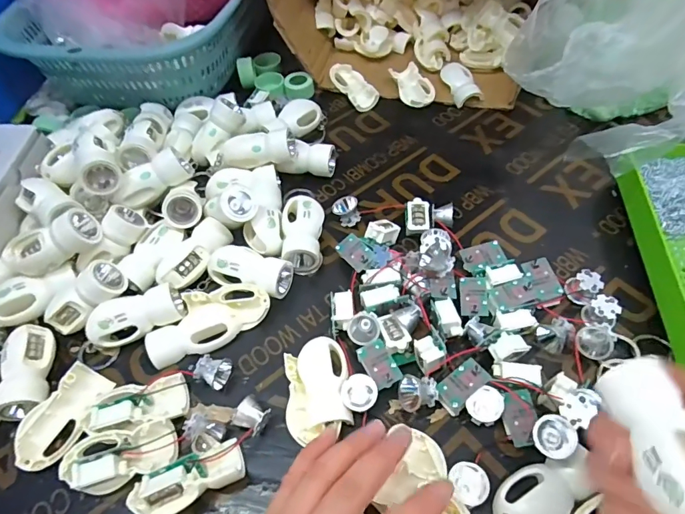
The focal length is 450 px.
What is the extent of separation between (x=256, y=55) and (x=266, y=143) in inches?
8.33

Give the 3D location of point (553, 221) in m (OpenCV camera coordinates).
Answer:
(0.183, -0.030, 0.382)

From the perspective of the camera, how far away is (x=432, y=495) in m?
0.213

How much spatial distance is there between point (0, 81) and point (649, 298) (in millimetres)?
645

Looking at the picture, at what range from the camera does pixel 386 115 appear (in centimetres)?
48.0

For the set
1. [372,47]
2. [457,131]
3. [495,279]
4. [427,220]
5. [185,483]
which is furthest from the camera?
[372,47]

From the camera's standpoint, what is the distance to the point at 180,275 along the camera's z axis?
35.5cm

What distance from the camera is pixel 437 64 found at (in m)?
0.501

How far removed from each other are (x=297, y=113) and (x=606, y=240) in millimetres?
309

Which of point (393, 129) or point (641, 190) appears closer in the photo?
point (641, 190)

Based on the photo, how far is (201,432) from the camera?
285mm

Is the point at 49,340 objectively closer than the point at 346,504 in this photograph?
No

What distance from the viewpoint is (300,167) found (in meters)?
0.421

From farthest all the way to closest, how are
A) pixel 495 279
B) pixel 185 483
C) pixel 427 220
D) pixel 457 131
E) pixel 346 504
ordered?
pixel 457 131 > pixel 427 220 > pixel 495 279 > pixel 185 483 > pixel 346 504

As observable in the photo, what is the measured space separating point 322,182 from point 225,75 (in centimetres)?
18.5

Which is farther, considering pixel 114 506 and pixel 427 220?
pixel 427 220

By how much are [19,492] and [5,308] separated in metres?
0.131

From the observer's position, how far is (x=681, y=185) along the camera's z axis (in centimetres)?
35.3

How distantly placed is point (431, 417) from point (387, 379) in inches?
1.55

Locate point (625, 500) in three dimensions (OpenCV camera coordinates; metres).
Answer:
(0.115, 0.099, 0.178)

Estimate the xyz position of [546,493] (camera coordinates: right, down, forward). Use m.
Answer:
(0.117, 0.135, 0.252)

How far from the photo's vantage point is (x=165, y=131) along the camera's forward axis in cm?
44.4

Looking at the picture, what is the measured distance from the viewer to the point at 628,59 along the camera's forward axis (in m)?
0.346
